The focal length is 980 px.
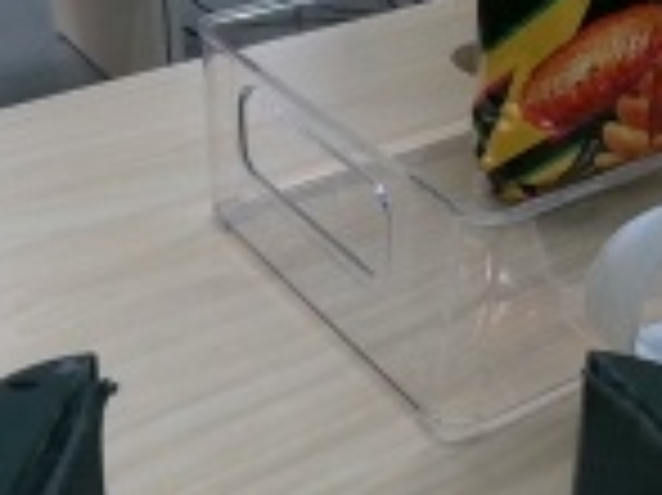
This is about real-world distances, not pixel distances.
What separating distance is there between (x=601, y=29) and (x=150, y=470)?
0.21 m

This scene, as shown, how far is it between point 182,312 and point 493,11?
0.497ft

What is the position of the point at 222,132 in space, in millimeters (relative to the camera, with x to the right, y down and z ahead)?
(-39, -40, 356)

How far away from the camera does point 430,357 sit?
0.28 metres

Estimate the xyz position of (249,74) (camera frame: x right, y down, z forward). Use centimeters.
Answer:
(-2.6, -5.4, 31.5)

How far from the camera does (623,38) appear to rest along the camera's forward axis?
343mm

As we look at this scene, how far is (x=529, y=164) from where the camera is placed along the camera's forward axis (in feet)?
1.21

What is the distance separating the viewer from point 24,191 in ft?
1.32

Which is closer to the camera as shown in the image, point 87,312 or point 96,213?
point 87,312

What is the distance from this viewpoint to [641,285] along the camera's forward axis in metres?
0.23

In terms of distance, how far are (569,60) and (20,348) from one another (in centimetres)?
21.1

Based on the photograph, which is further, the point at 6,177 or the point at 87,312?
the point at 6,177

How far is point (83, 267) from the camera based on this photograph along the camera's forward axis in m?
0.36

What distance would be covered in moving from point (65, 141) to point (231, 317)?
14.8cm

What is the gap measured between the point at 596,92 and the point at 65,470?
11.96 inches

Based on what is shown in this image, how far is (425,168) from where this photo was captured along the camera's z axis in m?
0.41

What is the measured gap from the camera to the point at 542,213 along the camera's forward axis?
0.837 feet

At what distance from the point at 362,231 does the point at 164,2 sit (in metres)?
1.51

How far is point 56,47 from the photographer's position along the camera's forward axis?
2.15m

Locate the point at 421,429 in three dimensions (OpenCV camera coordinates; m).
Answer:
(0.027, 0.055, 0.293)
